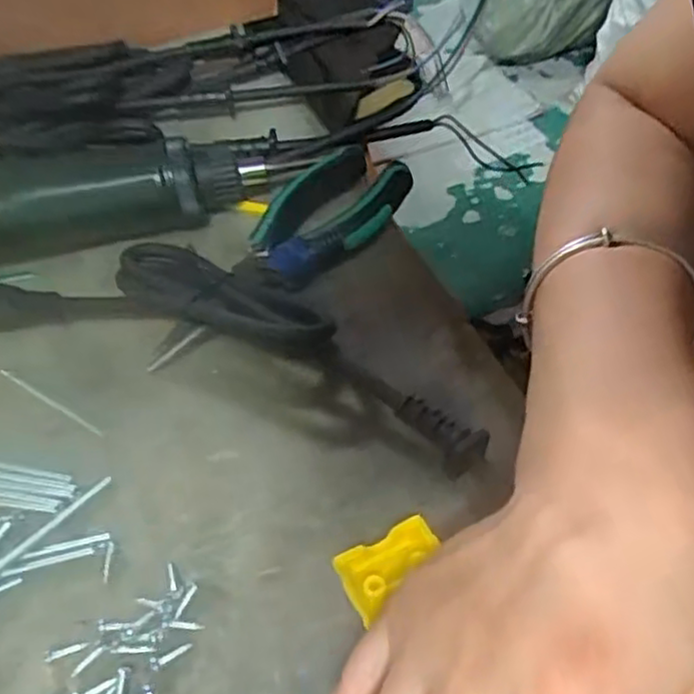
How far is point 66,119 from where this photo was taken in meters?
0.429

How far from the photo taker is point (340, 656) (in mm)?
220

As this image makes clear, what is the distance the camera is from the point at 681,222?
0.867 feet

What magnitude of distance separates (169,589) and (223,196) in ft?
0.692

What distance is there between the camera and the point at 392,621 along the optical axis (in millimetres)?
179

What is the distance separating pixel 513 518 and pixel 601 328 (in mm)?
81

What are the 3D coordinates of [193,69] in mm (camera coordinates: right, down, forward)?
(-96, -174, 462)

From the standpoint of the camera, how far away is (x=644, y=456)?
0.181 meters

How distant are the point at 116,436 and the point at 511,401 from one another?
6.46 inches

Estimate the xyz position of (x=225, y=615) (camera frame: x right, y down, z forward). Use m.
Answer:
(-0.041, 0.091, 0.233)

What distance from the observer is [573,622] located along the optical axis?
144 millimetres

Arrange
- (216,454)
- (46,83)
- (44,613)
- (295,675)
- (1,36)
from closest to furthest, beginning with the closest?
(295,675) < (44,613) < (216,454) < (46,83) < (1,36)

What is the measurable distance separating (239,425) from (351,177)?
0.534 feet

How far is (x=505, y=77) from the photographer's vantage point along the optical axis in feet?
6.717

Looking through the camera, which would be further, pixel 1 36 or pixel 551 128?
pixel 551 128

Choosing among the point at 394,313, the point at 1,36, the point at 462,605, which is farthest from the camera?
the point at 1,36

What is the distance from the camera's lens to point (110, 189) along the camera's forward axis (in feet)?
1.155

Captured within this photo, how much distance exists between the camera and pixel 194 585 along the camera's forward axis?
236mm

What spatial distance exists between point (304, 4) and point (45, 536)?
91.8 cm

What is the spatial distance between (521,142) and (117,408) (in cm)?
182.0

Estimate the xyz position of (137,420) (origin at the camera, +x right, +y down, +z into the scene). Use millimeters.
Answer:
(-87, 31, 298)

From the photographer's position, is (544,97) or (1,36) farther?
(544,97)

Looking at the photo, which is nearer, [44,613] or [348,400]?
[44,613]
